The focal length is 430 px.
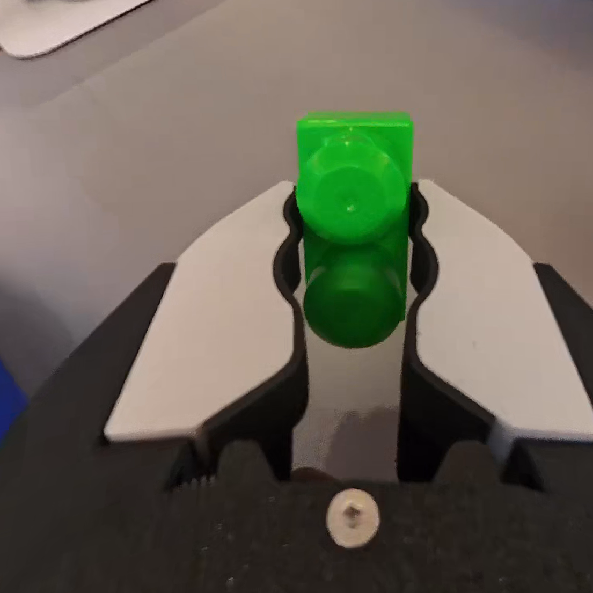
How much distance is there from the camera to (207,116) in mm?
321

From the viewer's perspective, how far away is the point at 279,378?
2.90 inches

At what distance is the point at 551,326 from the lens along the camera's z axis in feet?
0.242

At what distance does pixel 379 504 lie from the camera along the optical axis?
5.5 cm

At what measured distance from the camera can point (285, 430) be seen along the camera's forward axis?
0.082 metres

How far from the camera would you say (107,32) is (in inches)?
15.55

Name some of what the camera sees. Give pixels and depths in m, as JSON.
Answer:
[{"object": "counter", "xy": [542, 126], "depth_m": 0.255}]

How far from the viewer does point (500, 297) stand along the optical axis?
0.263 ft
